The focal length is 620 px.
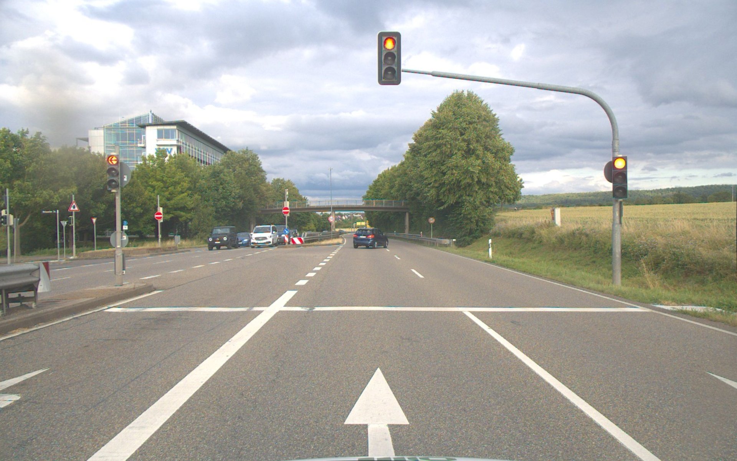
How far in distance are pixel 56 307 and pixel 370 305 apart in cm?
576

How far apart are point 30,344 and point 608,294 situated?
1174 cm

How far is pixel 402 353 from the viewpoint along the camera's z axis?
7.51 meters

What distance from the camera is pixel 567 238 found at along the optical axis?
31.4m

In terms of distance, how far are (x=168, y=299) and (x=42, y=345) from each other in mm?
5522

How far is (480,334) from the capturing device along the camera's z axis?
899cm

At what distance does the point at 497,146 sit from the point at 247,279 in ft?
133

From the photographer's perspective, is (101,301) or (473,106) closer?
(101,301)

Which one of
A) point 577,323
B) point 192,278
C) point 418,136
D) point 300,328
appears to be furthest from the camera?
point 418,136

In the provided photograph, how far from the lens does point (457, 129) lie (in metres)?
55.2

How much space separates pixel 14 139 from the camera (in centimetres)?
5588

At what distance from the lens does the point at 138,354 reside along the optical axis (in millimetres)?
7653

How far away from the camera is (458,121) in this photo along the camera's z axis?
54.3 meters

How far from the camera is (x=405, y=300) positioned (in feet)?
43.1

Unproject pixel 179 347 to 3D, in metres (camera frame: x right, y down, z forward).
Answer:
(-2.56, 1.51, 8.13)

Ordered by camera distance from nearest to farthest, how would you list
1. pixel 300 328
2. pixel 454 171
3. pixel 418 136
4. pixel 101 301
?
1. pixel 300 328
2. pixel 101 301
3. pixel 454 171
4. pixel 418 136

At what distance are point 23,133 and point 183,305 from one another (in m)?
53.8

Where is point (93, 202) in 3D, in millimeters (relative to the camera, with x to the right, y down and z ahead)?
(-28051, -2288, 61930)

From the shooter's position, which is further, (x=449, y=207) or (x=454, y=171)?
(x=449, y=207)

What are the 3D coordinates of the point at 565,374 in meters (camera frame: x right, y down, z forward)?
(2.01, 1.48, 6.53)

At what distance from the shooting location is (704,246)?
19019 millimetres

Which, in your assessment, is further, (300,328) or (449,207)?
(449,207)

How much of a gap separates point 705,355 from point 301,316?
242 inches
